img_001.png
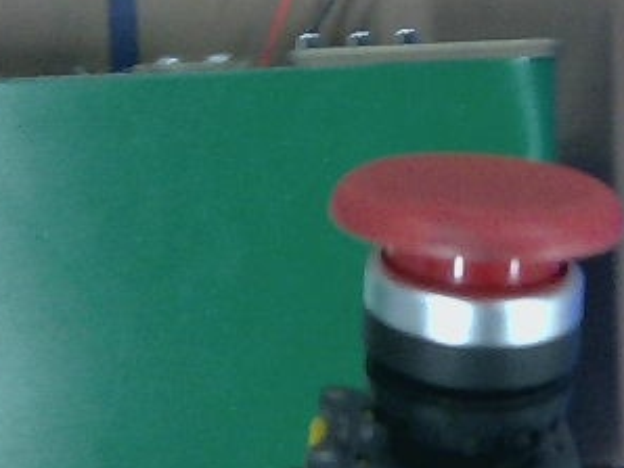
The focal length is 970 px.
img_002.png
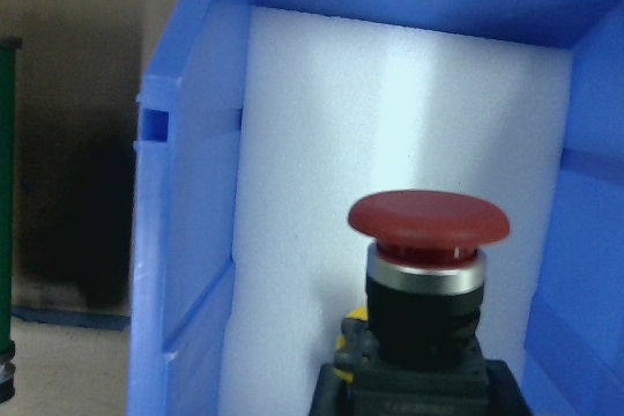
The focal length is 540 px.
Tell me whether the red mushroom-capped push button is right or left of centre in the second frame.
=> Right.
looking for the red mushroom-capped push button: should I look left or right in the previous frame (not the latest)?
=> Right.
